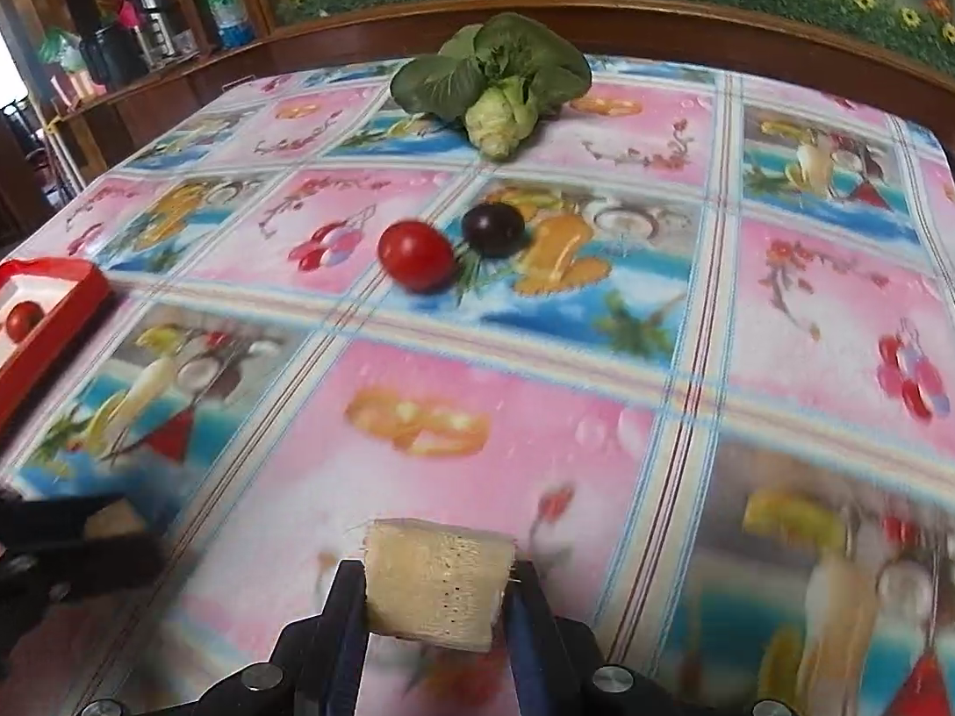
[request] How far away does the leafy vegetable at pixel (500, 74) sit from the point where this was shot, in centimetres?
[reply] roughly 28.3cm
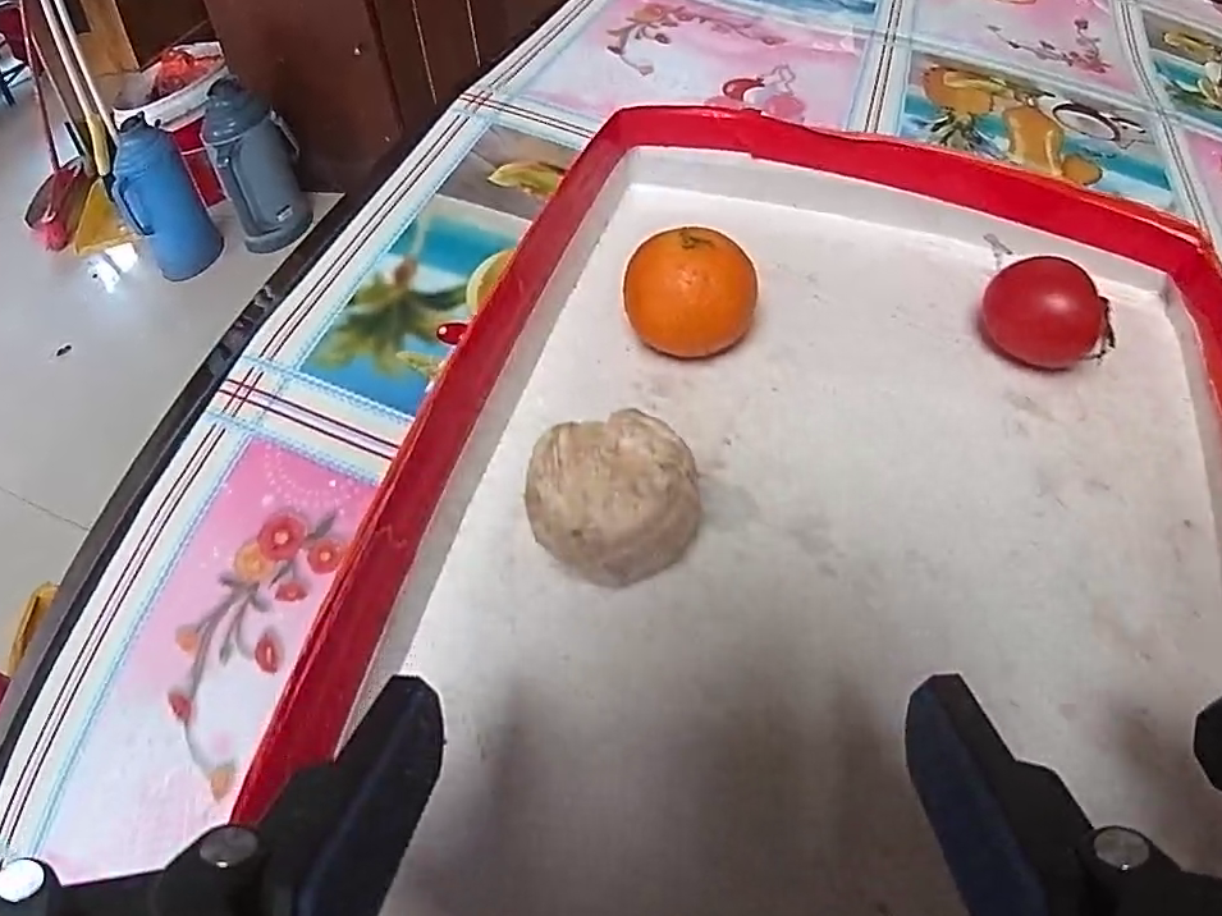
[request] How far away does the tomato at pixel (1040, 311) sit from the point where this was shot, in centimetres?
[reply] roughly 18.6cm
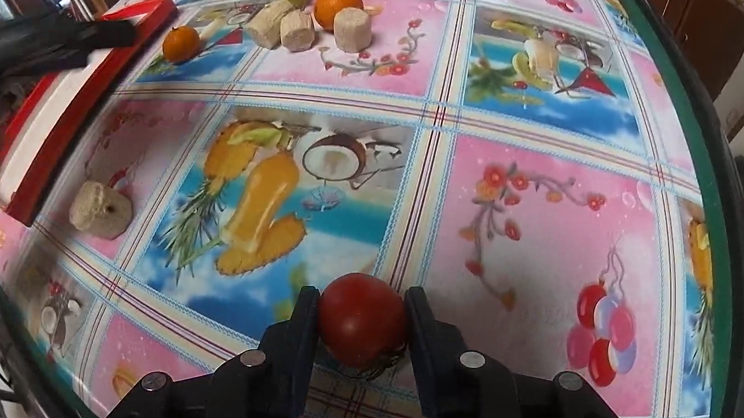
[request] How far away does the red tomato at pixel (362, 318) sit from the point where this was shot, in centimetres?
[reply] roughly 9.7cm
